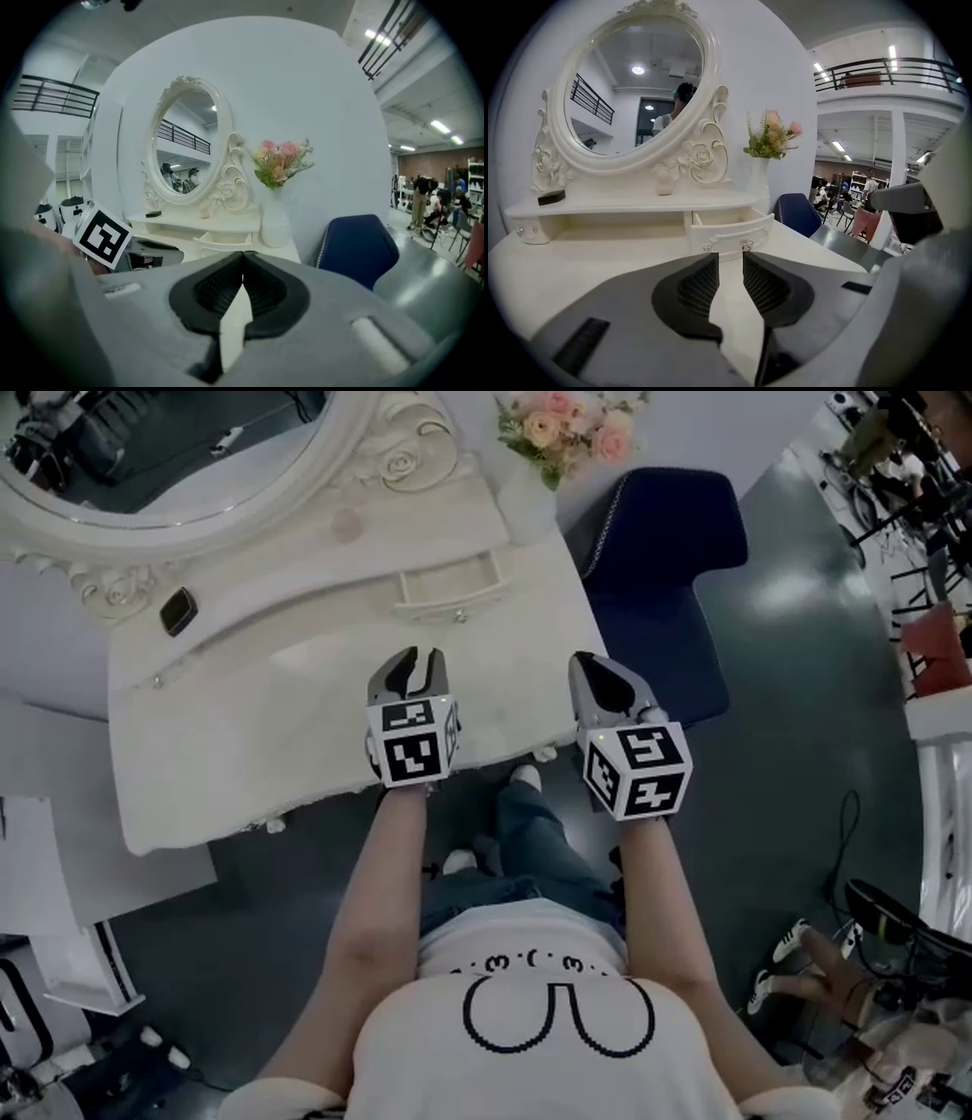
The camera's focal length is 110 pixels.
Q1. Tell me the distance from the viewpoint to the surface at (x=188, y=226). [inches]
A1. 14.7

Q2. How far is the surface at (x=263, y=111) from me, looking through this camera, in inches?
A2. 16.0

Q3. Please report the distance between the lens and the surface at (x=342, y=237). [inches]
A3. 13.9

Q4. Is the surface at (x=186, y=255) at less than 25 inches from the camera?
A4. yes

